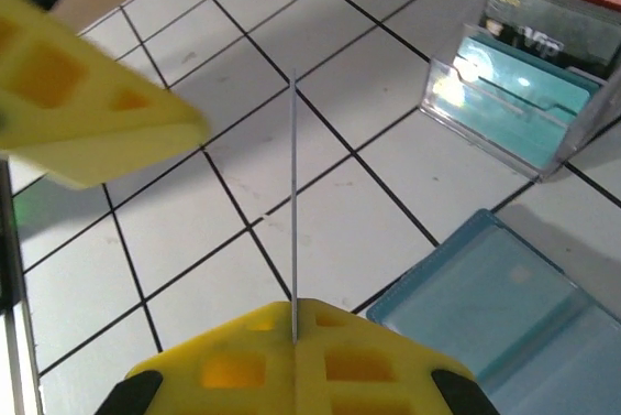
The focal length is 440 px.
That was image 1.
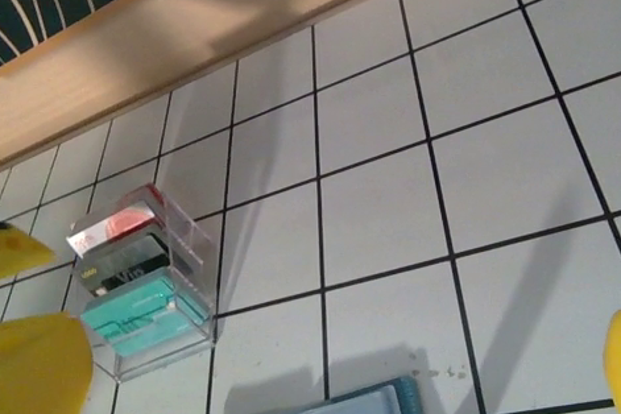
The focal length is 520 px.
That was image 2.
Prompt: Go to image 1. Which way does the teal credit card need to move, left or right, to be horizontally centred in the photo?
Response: Left.

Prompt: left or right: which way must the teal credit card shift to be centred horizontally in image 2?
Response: Right.

